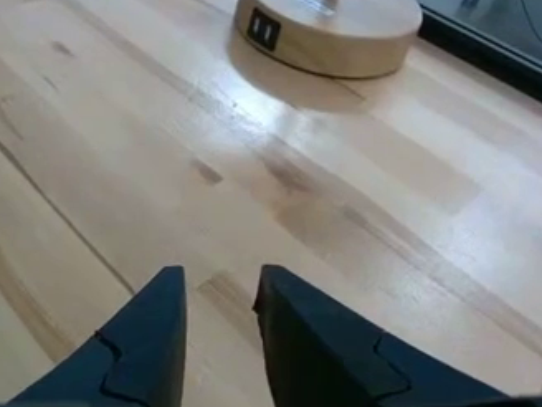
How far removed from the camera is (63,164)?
27.0 cm

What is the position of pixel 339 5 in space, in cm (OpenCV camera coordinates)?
(4.8, -14.5, 40.8)

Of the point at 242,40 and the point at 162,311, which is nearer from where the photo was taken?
the point at 162,311

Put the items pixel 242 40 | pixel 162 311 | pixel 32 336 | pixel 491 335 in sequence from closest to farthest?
pixel 162 311 → pixel 32 336 → pixel 491 335 → pixel 242 40

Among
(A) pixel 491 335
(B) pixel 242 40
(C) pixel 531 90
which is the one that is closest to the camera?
(A) pixel 491 335

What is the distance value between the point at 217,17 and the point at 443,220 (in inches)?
9.31

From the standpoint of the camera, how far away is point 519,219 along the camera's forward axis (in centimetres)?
33.5

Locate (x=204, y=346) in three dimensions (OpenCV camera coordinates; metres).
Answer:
(-0.028, 0.058, 0.220)

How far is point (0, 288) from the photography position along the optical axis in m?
0.211

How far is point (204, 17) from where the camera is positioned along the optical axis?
16.66 inches

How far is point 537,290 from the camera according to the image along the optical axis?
0.295m

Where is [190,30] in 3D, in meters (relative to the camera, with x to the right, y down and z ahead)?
(-0.061, -0.130, 0.403)

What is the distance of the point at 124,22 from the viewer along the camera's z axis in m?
0.388

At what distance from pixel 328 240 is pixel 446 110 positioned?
17.8 centimetres

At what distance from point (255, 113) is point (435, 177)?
0.115 m

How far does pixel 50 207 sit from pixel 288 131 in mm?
155

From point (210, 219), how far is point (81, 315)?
8.4cm

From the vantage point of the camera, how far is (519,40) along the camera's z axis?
9.089 ft

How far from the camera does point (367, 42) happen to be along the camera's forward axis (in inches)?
15.15

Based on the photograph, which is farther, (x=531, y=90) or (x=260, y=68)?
(x=531, y=90)

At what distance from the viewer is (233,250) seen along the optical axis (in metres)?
0.260

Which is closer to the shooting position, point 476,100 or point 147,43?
point 147,43

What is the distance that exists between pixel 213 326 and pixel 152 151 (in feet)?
0.373
